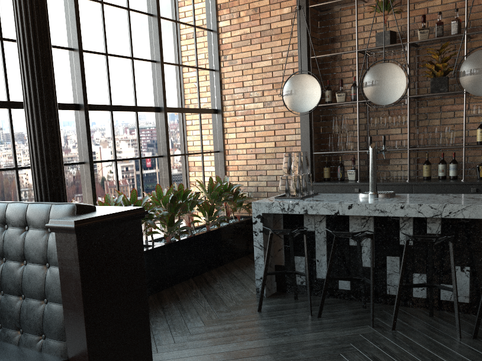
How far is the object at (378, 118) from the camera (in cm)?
620.6
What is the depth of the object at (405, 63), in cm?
594.1
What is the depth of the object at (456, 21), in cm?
553.1
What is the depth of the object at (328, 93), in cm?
644.6
